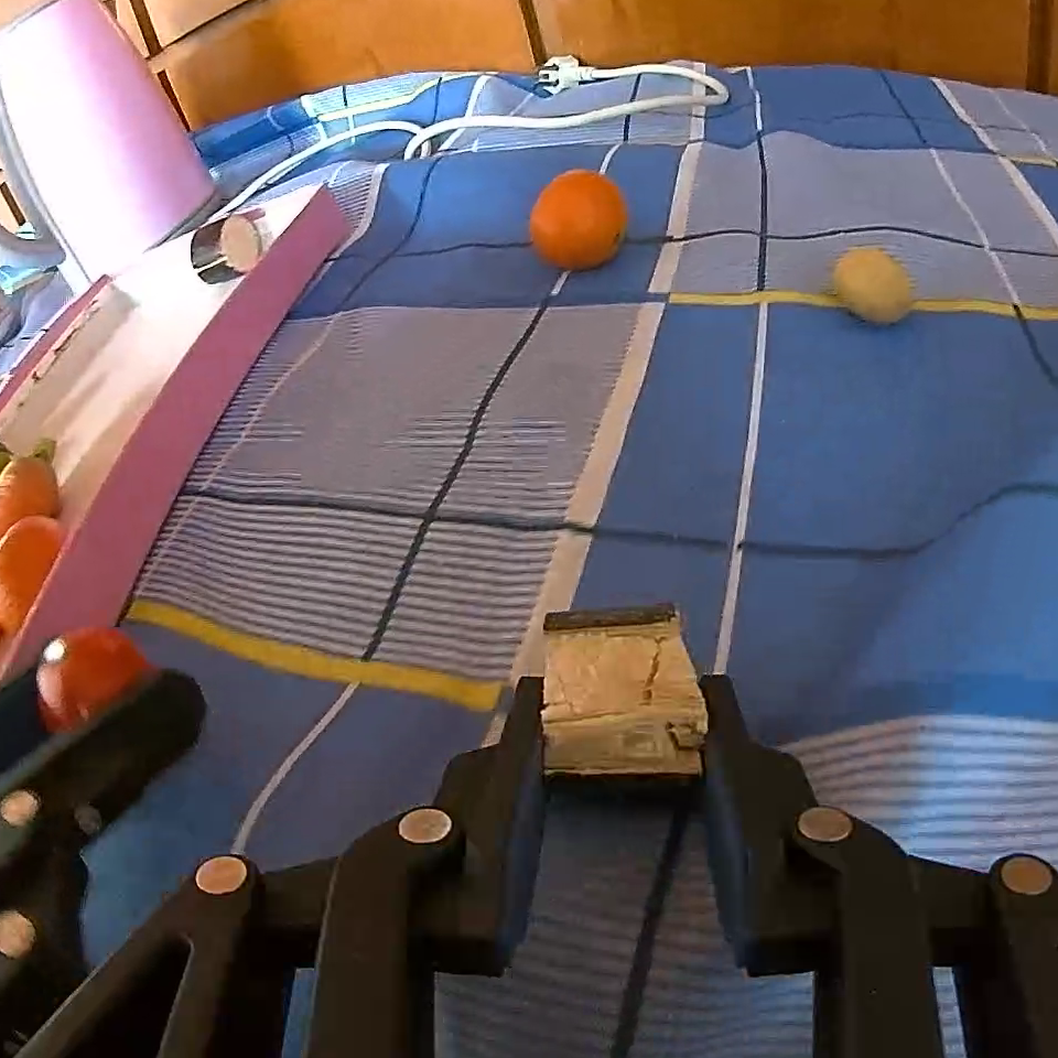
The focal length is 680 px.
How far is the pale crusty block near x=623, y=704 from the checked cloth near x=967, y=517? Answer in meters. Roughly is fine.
0.09 m

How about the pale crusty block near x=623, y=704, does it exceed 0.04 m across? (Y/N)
N

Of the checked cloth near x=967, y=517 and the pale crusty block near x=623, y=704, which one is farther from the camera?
the checked cloth

